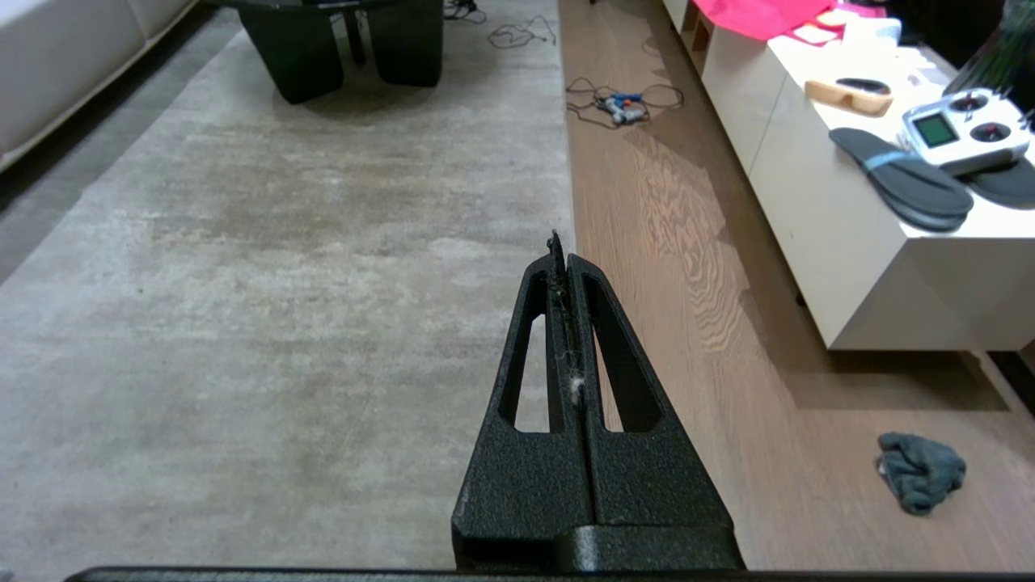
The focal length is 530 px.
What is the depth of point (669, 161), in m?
1.621
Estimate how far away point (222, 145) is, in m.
1.670
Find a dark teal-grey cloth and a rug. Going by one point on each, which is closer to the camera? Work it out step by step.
Dark teal-grey cloth: pixel (925, 467), depth ≈ 89.2 cm
Rug: pixel (256, 305), depth ≈ 122.4 cm
Depths: 89.2 < 122.4
Closer to the camera: dark teal-grey cloth
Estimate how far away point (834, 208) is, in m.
0.972
